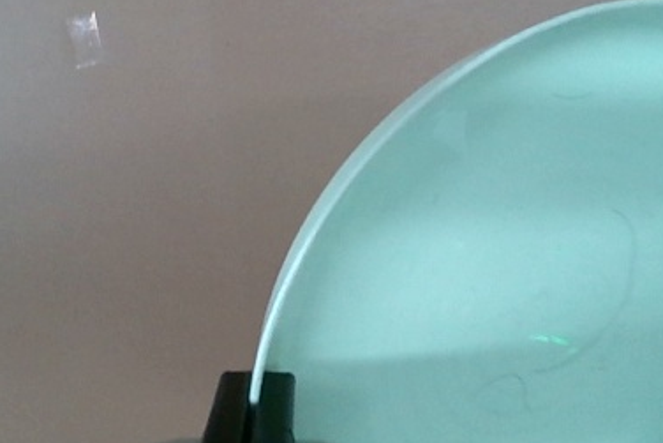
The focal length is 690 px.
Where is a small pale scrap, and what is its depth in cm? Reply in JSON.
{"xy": [83, 29], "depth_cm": 41.1}
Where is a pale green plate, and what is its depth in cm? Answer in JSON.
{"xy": [552, 297], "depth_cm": 18.1}
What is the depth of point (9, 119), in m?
0.45
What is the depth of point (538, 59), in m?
0.15
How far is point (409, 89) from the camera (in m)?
0.33
